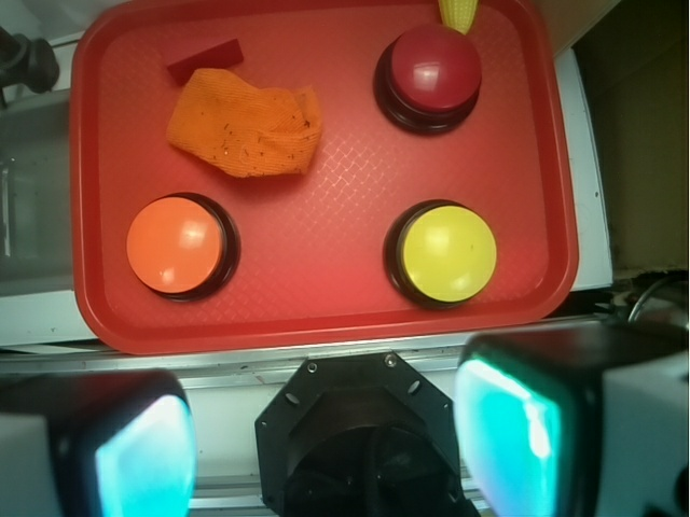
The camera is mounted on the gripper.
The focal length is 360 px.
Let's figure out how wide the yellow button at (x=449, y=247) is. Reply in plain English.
Approximately 7.2 centimeters.
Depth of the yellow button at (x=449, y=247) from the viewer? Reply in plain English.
Depth: 26.2 centimeters.
